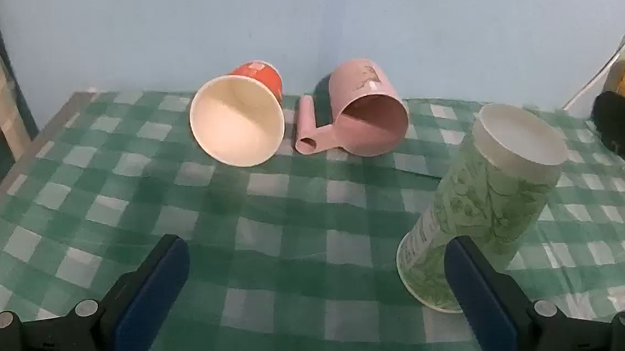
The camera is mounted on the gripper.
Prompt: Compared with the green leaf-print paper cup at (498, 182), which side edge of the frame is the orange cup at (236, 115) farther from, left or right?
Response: right

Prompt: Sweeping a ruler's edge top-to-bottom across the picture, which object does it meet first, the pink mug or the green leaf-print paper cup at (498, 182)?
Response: the pink mug

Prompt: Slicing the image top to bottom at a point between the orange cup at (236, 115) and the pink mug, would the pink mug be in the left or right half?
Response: right

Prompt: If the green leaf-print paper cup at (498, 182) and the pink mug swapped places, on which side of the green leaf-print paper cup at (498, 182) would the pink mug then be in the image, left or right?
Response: right

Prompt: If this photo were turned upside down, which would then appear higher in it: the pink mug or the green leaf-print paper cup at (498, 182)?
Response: the green leaf-print paper cup

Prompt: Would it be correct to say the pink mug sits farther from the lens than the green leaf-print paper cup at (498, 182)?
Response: yes

